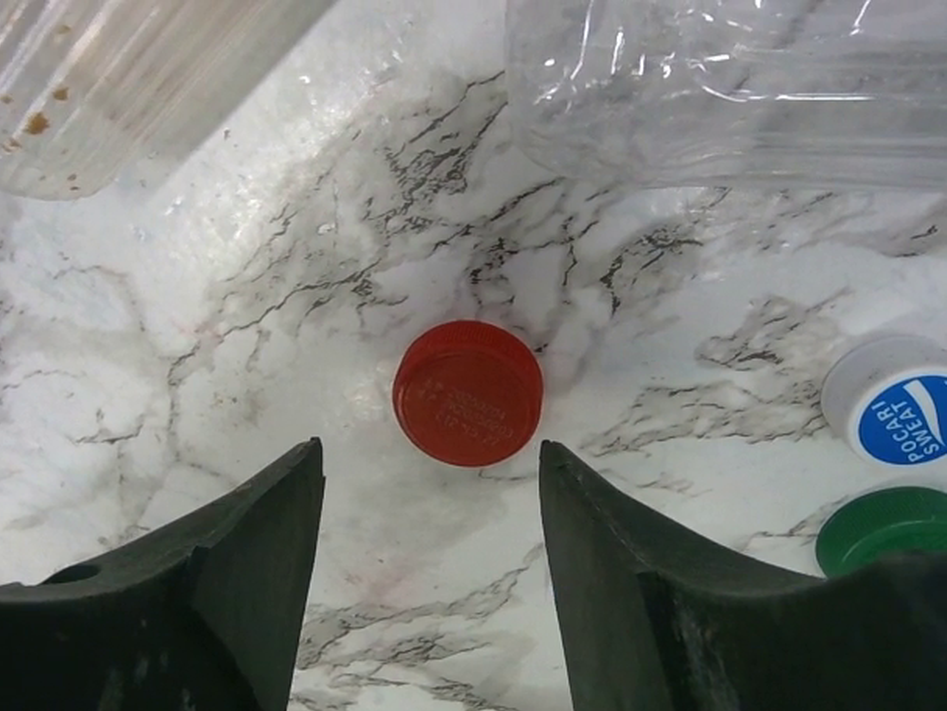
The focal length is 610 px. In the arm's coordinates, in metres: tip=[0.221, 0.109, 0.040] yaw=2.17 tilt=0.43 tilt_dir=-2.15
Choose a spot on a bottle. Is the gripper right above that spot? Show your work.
Bottle: at (633, 92)
Spot straight below the gripper: (442, 424)
Error right in the picture ≈ 0.041 m
Error up in the picture ≈ 0.080 m
Picture right, in the arm's axes = (cos(yaw), sin(yaw)) = (cos(2.17), sin(2.17)) = (-0.564, 0.826)
Picture up, in the arm's axes = (-sin(yaw), cos(yaw)) = (-0.826, -0.564)
Move = error right × picture right + error up × picture up = 0.041 × (-0.564, 0.826) + 0.080 × (-0.826, -0.564) = (-0.089, -0.011) m
New position = tip + move = (0.221, 0.109) + (-0.089, -0.011) = (0.132, 0.098) m
Distance to move = √((-0.089)² + (-0.011)²) = 0.090 m
Lined up (within 0.02 m)? 0.090 ≥ 0.02, so no
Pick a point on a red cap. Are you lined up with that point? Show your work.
Red cap: at (468, 385)
Spot straight below the gripper: (442, 424)
Error right in the picture ≈ 0.007 m
Error up in the picture ≈ 0.012 m
Picture right, in the arm's axes = (cos(yaw), sin(yaw)) = (cos(2.17), sin(2.17)) = (-0.564, 0.826)
Picture up, in the arm's axes = (-sin(yaw), cos(yaw)) = (-0.826, -0.564)
Move = error right × picture right + error up × picture up = 0.007 × (-0.564, 0.826) + 0.012 × (-0.826, -0.564) = (-0.014, -0.001) m
New position = tip + move = (0.221, 0.109) + (-0.014, -0.001) = (0.207, 0.108) m
Distance to move = √((-0.014)² + (-0.001)²) = 0.014 m
Lined up (within 0.02 m)? 0.014 < 0.02, so yes
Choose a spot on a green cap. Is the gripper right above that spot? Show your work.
Green cap: at (893, 521)
Spot straight below the gripper: (442, 424)
Error right in the picture ≈ 0.120 m
Error up in the picture ≈ -0.024 m
Picture right, in the arm's axes = (cos(yaw), sin(yaw)) = (cos(2.17), sin(2.17)) = (-0.564, 0.826)
Picture up, in the arm's axes = (-sin(yaw), cos(yaw)) = (-0.826, -0.564)
Move = error right × picture right + error up × picture up = 0.120 × (-0.564, 0.826) + (-0.024) × (-0.826, -0.564) = (-0.048, 0.113) m
New position = tip + move = (0.221, 0.109) + (-0.048, 0.113) = (0.173, 0.222) m
Distance to move = √((-0.048)² + 0.113²) = 0.123 m
Lined up (within 0.02 m)? 0.123 ≥ 0.02, so no
